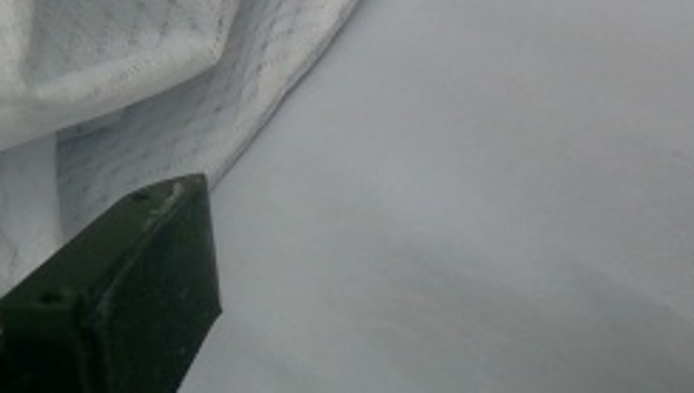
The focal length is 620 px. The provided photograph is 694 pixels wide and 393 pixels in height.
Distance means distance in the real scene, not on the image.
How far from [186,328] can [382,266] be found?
0.177 ft

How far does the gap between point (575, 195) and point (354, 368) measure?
0.060m

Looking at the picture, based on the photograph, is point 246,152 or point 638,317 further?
point 246,152

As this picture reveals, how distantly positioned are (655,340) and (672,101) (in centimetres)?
5.9

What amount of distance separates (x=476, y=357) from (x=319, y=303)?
3.5cm

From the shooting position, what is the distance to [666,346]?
11.2 centimetres

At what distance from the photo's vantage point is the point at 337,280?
134 millimetres

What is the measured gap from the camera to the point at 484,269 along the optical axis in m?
0.128

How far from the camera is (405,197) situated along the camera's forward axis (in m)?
0.141

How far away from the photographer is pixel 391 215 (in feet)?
0.457

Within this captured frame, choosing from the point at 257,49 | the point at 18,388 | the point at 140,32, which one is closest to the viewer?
the point at 18,388

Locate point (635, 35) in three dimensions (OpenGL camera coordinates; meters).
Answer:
(0.074, 0.041, -0.150)

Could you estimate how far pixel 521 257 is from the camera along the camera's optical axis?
128 millimetres

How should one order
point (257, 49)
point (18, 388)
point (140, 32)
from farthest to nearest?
point (257, 49) → point (140, 32) → point (18, 388)

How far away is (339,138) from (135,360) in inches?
3.48

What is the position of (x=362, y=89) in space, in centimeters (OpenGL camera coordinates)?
(0.4, 2.7, -15.9)

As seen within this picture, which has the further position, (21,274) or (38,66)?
(21,274)

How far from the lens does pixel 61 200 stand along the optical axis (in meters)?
0.162

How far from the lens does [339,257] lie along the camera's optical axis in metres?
0.137

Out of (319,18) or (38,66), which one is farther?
(319,18)

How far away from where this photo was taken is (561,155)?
0.138 meters

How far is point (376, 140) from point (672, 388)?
3.28 inches

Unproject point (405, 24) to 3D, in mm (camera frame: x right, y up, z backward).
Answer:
(16, 47, -168)
